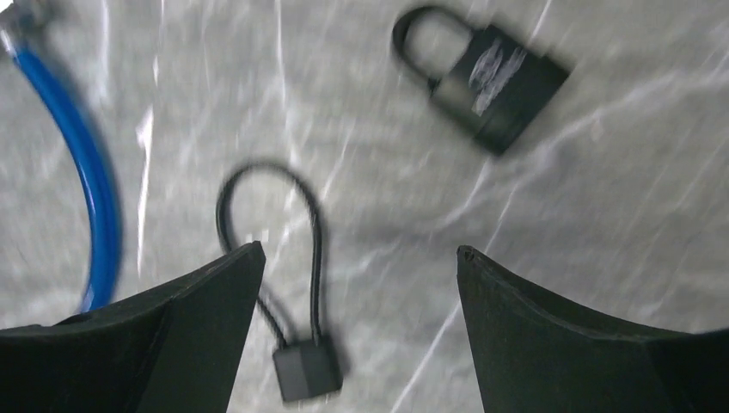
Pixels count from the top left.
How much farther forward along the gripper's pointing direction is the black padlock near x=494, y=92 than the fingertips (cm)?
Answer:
I'd say 7.8 cm.
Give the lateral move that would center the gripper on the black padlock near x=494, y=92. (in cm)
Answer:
My estimate is 6.6 cm right.
